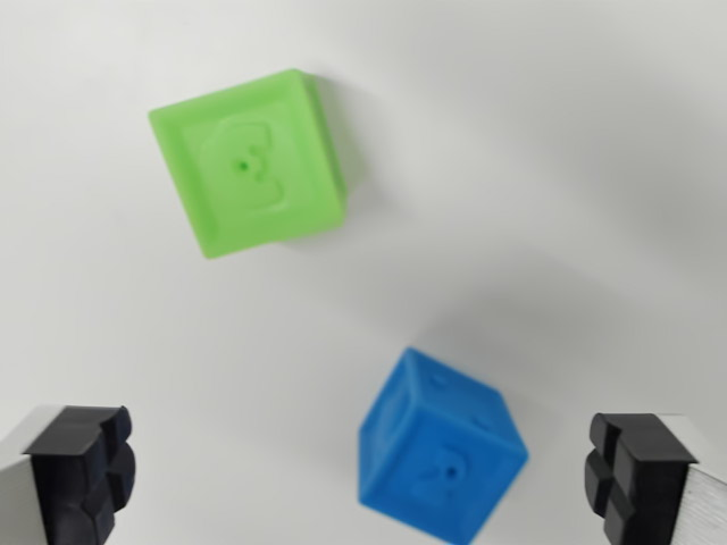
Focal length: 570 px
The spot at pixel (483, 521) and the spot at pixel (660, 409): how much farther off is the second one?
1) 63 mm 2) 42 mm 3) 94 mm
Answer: 2
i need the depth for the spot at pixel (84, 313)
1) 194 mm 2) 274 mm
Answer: 2
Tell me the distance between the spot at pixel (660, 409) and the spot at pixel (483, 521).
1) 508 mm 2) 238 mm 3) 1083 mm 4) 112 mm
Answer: 4
